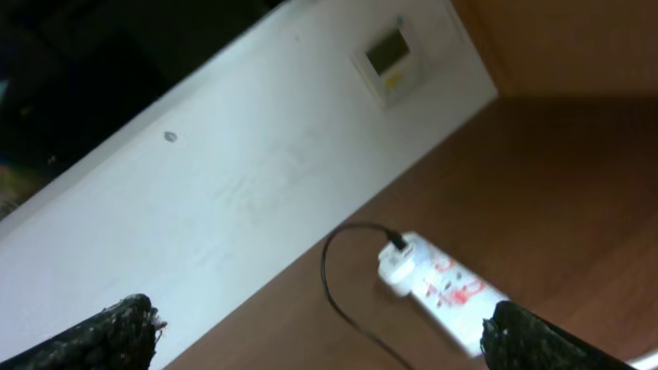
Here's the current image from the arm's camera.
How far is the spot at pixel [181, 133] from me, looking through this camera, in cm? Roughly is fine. Approximately 60 cm
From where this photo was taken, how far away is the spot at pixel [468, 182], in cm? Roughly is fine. Approximately 58 cm
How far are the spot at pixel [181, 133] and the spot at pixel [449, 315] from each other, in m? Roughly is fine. Approximately 0.50 m
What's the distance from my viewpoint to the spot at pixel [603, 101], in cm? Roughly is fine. Approximately 55 cm
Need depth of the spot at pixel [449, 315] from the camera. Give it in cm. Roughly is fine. Approximately 37 cm
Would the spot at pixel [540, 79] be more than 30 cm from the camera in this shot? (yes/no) Yes
